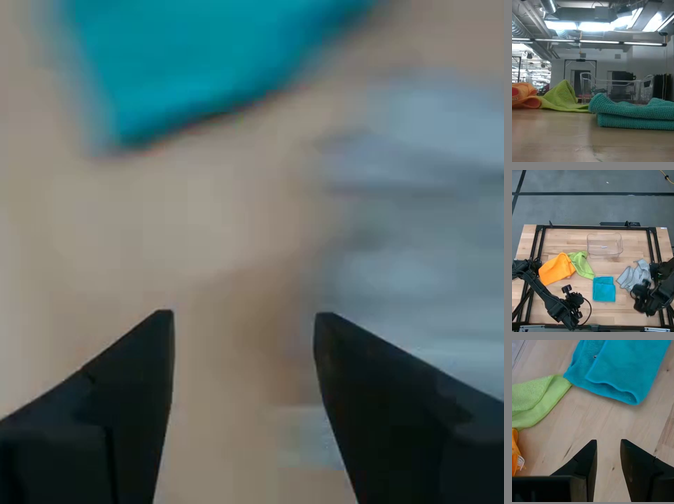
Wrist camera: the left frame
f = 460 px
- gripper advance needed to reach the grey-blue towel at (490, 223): 0.11m
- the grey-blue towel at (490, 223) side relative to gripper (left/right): right
